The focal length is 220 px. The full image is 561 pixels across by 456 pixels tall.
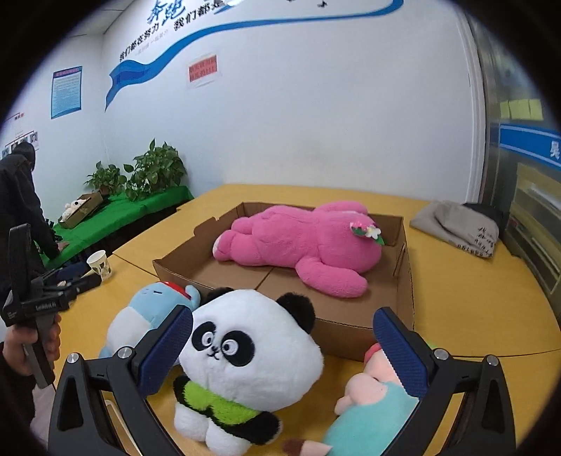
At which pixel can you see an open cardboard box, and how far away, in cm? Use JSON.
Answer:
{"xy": [337, 316], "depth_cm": 33.5}

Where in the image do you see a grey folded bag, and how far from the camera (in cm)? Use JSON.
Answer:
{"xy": [456, 228], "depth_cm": 49.4}

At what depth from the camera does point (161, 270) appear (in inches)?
13.88

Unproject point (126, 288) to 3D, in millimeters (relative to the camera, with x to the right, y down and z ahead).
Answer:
(-386, 114, 431)

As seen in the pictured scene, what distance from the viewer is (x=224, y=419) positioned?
0.497 feet

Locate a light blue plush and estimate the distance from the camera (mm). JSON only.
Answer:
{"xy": [147, 312], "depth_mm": 256}

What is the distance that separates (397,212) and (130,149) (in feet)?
6.653

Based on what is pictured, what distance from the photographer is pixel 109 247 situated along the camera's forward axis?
0.909m

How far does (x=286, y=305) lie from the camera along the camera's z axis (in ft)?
0.753

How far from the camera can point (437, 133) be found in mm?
659

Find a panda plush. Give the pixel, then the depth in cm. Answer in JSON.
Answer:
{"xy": [245, 354], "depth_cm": 17.7}

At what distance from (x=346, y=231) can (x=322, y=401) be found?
11.17 inches

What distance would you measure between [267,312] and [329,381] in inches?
5.54

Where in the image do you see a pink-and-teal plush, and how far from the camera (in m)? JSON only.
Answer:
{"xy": [372, 410], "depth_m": 0.128}

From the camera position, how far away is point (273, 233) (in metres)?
0.428

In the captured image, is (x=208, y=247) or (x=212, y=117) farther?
(x=212, y=117)

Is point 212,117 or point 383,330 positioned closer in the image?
point 383,330

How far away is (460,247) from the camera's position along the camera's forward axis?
46.1cm

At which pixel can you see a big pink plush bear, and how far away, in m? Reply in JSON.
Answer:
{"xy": [302, 249], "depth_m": 0.417}

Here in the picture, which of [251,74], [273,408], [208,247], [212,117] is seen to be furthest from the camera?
[212,117]

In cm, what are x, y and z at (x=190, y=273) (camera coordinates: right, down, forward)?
(-20.5, 6.9, 46.1)

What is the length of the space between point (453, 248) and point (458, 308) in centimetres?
25.3

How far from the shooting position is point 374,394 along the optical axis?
0.471ft
